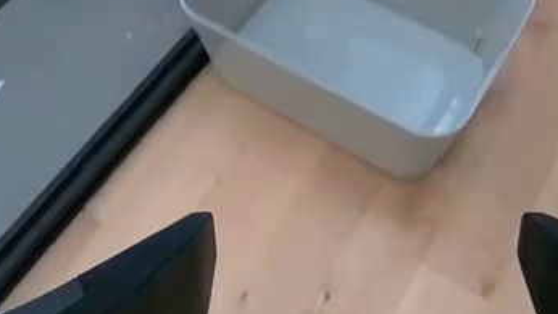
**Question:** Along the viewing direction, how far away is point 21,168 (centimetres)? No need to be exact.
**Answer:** Somewhere near 132 cm.

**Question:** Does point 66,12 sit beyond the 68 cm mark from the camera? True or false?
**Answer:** True.

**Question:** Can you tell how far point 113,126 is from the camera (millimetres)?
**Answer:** It's about 361 mm away.

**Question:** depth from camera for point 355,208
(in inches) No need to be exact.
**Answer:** 13 in or so.

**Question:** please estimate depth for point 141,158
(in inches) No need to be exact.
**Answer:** It's 14 in away.

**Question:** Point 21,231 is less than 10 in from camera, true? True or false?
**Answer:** False.

